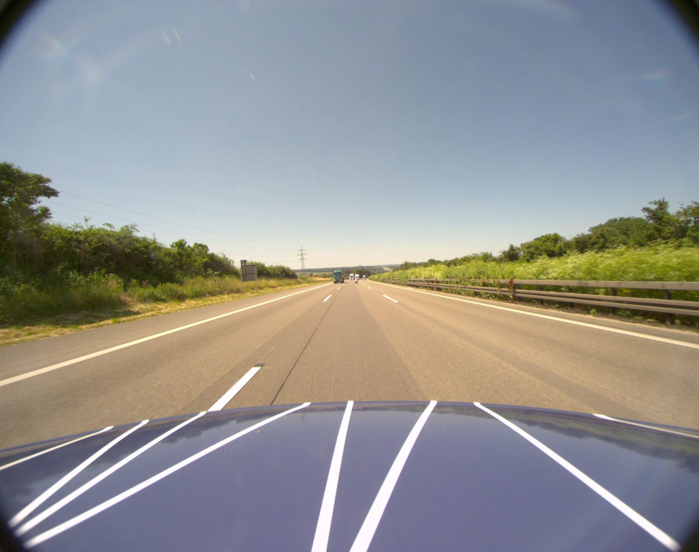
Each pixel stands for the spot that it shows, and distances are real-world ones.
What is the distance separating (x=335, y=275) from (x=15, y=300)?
59.3 metres

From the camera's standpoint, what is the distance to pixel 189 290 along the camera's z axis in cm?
1984

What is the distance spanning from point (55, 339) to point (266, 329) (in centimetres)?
672

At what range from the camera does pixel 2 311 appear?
29.7ft

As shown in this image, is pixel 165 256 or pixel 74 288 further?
pixel 165 256

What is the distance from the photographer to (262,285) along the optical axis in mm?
35353

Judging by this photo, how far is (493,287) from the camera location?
12860mm

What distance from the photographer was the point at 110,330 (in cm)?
904

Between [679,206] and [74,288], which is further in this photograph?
[679,206]

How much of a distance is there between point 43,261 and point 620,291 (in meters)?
24.8

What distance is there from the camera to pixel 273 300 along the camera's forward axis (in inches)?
749

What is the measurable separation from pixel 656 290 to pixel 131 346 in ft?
44.9

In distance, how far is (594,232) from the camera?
33.1 metres

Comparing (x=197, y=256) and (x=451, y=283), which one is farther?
(x=197, y=256)

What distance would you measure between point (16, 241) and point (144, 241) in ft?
26.8

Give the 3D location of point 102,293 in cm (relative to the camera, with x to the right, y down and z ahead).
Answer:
(-1297, 80, 1284)

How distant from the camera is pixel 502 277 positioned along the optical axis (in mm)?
12569

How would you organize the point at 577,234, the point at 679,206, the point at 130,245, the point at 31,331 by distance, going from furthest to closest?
the point at 577,234 → the point at 679,206 → the point at 130,245 → the point at 31,331

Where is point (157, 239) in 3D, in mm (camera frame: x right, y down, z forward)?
(-16033, -3220, 20313)

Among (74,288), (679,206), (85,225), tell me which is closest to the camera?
(74,288)

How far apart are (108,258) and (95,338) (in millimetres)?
12872

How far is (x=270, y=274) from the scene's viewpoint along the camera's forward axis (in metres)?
46.6

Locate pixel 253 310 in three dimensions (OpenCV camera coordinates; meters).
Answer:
(-5.39, 1.76, 13.60)
